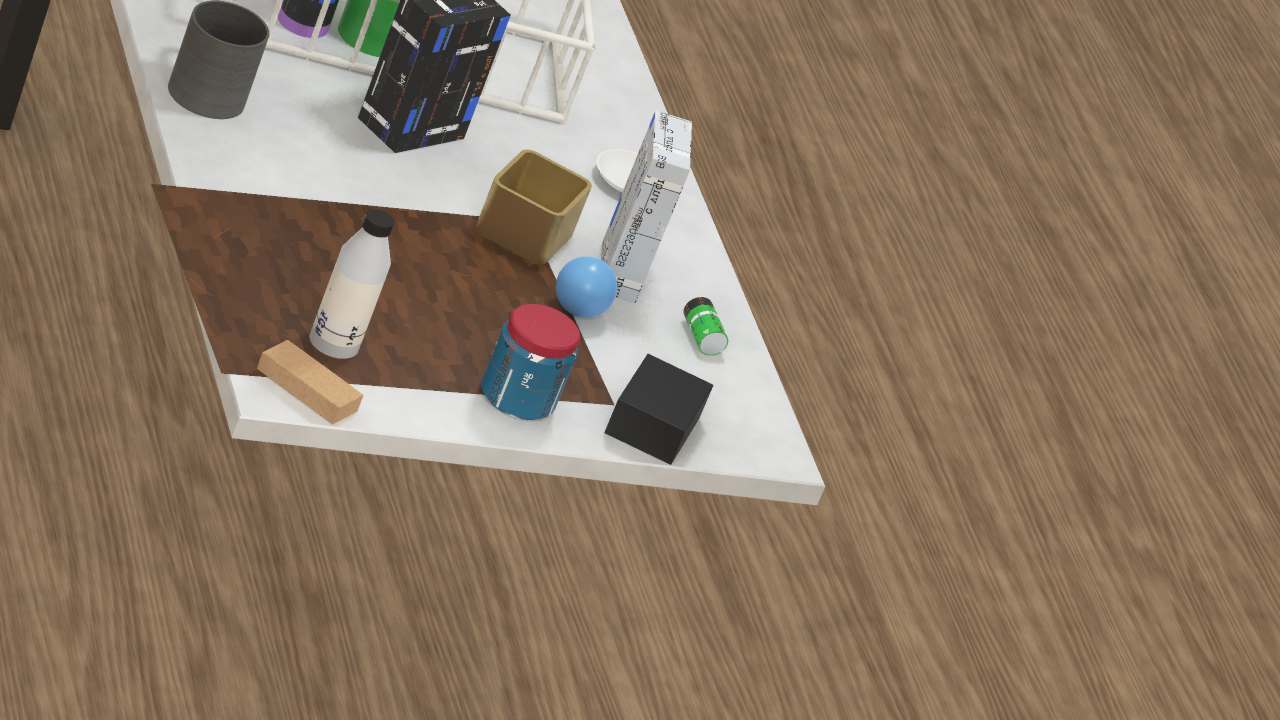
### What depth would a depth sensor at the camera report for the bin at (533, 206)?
509 centimetres.

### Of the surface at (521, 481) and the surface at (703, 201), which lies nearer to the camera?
The surface at (703, 201).

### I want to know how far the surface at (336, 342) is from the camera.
484 centimetres.

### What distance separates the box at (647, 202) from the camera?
505 centimetres.

